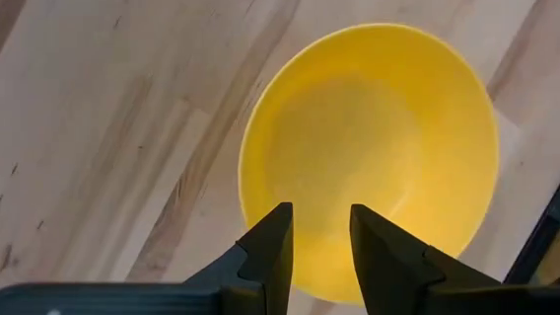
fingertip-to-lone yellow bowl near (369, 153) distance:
0.076 m
